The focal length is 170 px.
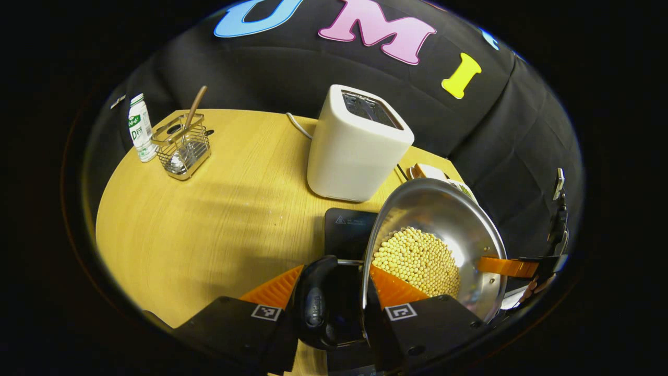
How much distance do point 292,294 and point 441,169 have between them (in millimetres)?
595

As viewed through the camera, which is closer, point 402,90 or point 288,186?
point 288,186

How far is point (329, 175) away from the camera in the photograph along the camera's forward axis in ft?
0.775

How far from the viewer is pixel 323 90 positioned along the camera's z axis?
0.469m

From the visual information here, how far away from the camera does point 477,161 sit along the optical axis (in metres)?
0.700

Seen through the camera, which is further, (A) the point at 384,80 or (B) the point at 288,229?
(A) the point at 384,80

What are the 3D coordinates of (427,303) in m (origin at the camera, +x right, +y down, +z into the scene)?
(0.047, 0.067, 0.059)

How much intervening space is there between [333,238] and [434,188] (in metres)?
0.149

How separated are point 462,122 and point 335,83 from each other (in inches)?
24.42

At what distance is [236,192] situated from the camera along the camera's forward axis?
244 millimetres

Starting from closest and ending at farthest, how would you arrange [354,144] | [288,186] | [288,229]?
1. [354,144]
2. [288,229]
3. [288,186]

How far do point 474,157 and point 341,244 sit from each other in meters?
0.974

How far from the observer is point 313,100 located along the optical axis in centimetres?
49.9

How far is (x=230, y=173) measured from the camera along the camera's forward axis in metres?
0.263

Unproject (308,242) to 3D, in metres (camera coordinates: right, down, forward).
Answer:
(-0.042, 0.082, 0.231)

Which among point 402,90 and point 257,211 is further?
point 402,90

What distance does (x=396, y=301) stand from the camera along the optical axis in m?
0.073

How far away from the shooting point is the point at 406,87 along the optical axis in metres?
0.458

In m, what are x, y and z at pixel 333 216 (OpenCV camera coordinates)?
(-0.005, 0.035, 0.204)

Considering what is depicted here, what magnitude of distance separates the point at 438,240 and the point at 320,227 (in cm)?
18.7

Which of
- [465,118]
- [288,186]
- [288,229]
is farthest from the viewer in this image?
[465,118]

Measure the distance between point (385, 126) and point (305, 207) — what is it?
0.182m

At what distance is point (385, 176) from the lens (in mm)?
247
